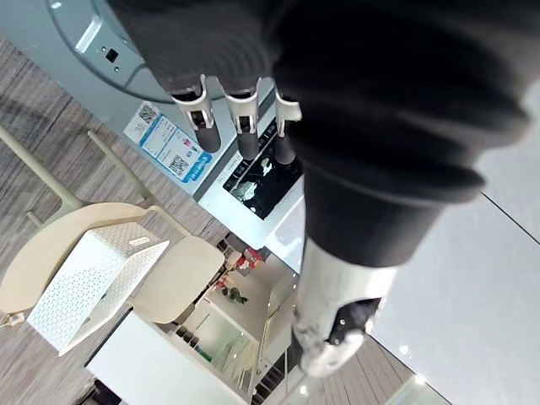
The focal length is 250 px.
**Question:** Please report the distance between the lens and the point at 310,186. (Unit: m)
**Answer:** 0.066 metres

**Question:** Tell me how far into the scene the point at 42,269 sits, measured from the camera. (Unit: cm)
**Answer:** 62.9 centimetres

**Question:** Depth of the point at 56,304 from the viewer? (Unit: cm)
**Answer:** 68.7 centimetres

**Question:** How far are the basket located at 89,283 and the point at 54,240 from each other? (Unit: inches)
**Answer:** 5.8 inches

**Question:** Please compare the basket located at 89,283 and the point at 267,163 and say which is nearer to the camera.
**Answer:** the point at 267,163

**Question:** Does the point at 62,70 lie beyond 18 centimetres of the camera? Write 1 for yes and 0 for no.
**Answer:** 1

